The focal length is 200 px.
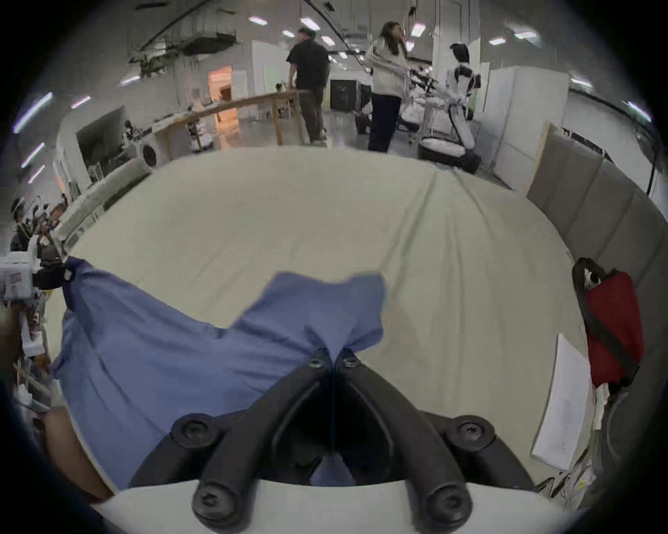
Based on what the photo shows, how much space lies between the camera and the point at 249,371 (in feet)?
0.50

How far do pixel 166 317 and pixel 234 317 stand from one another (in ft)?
0.29

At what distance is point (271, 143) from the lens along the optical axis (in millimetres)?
2734

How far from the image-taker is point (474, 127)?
90.75 inches

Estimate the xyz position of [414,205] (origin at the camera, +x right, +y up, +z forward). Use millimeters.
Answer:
(177, 136, 400)

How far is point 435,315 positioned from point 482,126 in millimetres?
3872

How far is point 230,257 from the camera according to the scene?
0.953 ft

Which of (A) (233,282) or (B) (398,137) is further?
(B) (398,137)

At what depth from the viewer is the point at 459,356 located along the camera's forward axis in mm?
185

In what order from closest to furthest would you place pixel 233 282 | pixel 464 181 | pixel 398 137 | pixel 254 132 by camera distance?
pixel 233 282
pixel 464 181
pixel 398 137
pixel 254 132

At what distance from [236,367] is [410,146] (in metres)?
3.29

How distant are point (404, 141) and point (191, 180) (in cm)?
330.5

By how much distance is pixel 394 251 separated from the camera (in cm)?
30.0

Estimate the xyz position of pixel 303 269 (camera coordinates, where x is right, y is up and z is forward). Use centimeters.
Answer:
(-4.2, -0.3, 27.4)

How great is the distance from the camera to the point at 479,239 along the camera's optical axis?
1.073 ft

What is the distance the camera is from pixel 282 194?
42.7 centimetres

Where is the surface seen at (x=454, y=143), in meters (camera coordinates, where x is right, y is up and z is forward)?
(1.268, 1.304, 1.564)

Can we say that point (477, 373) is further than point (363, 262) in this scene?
No

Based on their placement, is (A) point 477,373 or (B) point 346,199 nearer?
(A) point 477,373

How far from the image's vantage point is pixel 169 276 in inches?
10.24

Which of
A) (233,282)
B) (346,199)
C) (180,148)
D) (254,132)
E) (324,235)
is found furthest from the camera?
(254,132)

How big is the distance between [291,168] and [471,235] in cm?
51.9

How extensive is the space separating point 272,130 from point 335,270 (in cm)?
484.6
